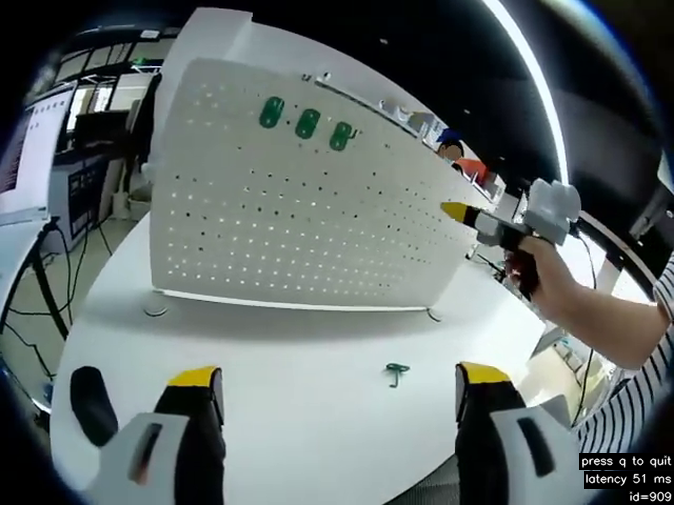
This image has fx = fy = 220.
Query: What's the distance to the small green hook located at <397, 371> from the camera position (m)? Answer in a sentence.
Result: I'd estimate 0.364 metres.
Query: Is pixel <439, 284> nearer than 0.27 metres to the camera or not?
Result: No.
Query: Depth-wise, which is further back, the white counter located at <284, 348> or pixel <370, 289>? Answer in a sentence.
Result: Pixel <370, 289> is more distant.
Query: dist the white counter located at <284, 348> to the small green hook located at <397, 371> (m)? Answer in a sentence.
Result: It comes to 0.207 metres.
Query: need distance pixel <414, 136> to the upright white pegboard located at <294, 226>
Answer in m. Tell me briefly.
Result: Looks like 2.771 metres.
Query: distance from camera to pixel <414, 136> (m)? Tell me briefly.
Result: 2.375 metres.
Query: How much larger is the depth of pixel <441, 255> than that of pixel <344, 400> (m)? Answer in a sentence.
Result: The gap is 0.236 metres.
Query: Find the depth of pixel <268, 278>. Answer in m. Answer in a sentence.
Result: The camera is 0.366 metres from pixel <268, 278>.
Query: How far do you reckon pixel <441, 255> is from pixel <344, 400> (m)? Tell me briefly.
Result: 0.409 metres
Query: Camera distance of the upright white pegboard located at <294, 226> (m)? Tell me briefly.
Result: Around 0.334 metres.
